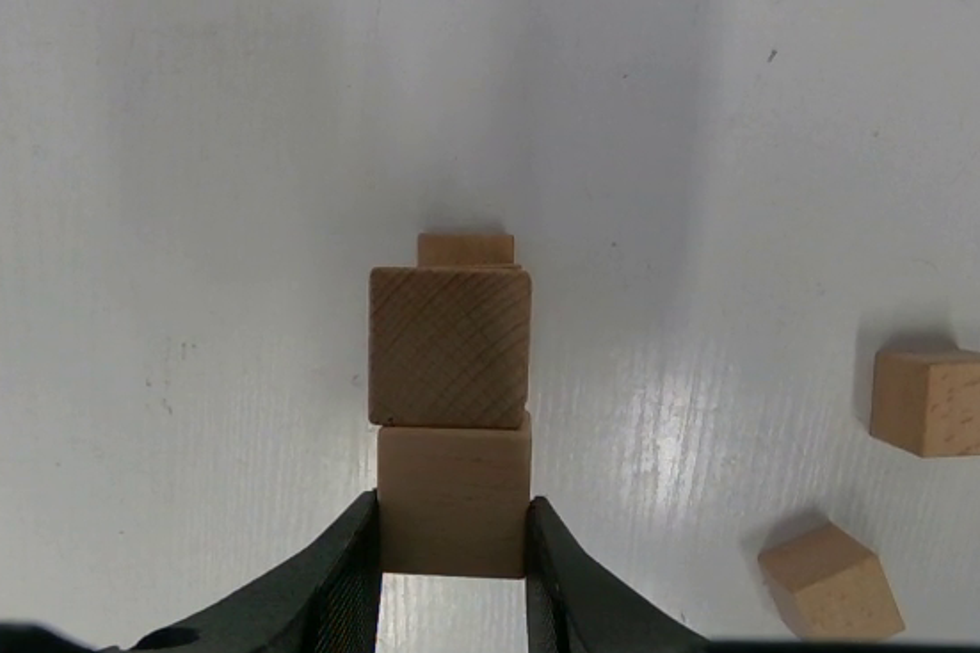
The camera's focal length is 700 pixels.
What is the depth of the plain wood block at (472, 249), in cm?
21.4
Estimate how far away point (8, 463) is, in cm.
24.3
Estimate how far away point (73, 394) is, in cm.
23.8
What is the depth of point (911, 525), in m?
0.248
